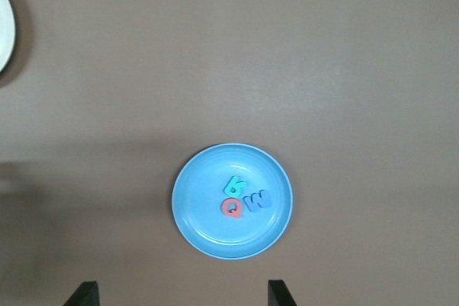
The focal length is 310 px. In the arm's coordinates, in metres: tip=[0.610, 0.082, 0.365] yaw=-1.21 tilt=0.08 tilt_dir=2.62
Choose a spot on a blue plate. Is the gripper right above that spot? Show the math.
Blue plate: at (231, 192)
Spot straight below the gripper: (209, 173)
Offset right in the picture ≈ 0.036 m
Offset up in the picture ≈ -0.032 m
Picture right, in the arm's axes = (cos(yaw), sin(yaw)) = (cos(-1.21), sin(-1.21)) = (0.353, -0.936)
Picture up, in the arm's axes = (-sin(yaw), cos(yaw)) = (0.936, 0.353)
Move = offset right × picture right + offset up × picture up = 0.036 × (0.353, -0.936) + (-0.032) × (0.936, 0.353) = (-0.017, -0.045) m
Goal = tip + move = (0.610, 0.082) + (-0.017, -0.045) = (0.593, 0.037) m
Length of the move = √((-0.017)² + (-0.045)²) = 0.048 m
Lined up (within 0.02 m)? 0.048 ≥ 0.02, so no
